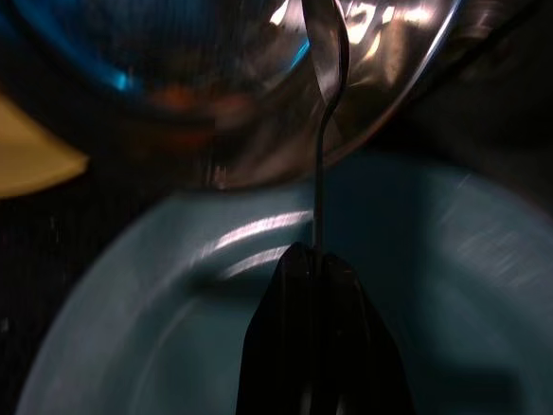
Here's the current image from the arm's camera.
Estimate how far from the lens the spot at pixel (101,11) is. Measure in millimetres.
148 millimetres
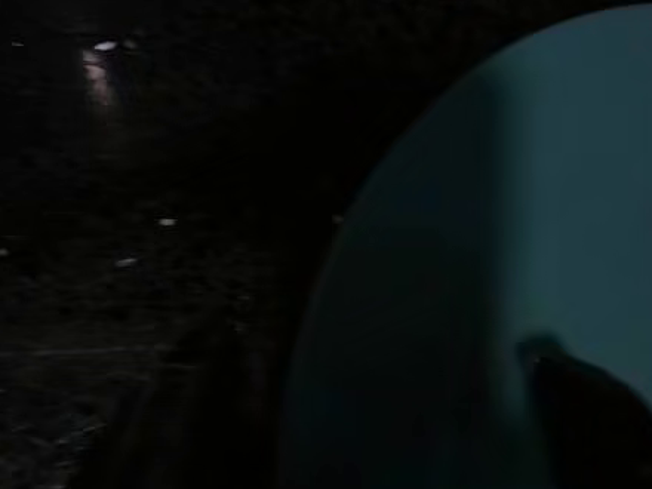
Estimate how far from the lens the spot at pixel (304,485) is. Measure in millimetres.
82 millimetres
